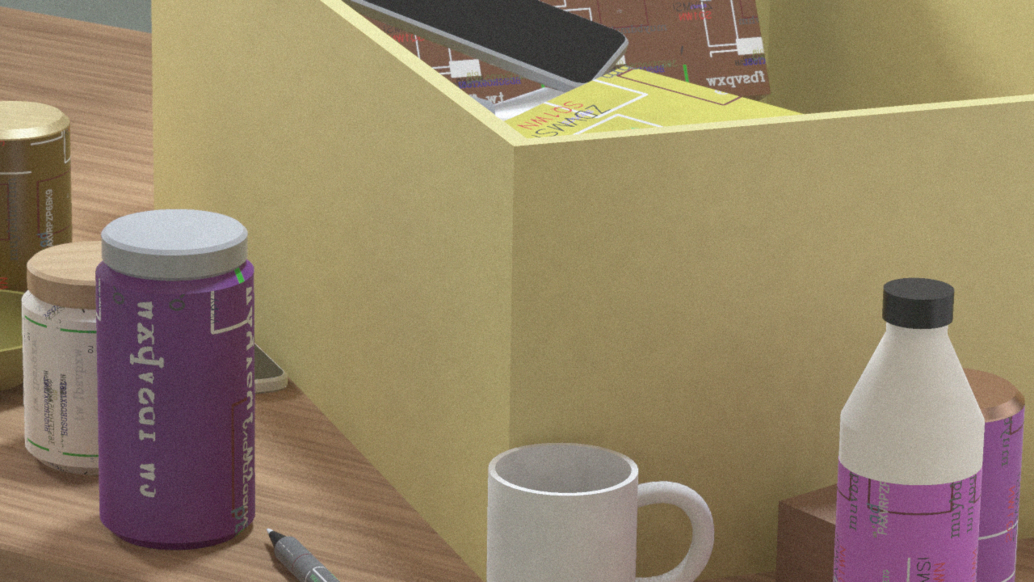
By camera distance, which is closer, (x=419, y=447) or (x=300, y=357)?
(x=419, y=447)

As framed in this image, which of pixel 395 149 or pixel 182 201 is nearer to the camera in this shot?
pixel 395 149

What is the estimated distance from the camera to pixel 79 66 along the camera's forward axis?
276.1 centimetres

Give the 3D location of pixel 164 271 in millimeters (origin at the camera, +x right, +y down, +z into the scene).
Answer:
(-164, -9, 1873)

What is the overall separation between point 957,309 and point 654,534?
0.586ft

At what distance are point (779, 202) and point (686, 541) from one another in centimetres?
16.7

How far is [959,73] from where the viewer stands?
224.5cm

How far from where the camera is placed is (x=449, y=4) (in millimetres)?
2165

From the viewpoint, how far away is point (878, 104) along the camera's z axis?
2.35 metres

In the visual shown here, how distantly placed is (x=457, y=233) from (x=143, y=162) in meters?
0.70

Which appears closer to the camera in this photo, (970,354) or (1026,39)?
(970,354)

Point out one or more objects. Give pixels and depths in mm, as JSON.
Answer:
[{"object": "bottle", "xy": [910, 451], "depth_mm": 1692}]

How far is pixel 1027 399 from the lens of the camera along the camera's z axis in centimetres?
192.8

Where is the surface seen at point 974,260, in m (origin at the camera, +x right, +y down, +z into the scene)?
(0.215, -0.014, 1.894)

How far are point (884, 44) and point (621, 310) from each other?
21.43 inches

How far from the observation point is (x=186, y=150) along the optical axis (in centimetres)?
230.9

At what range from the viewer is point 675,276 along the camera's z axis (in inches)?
72.47

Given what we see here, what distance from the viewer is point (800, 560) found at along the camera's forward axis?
1.86 m
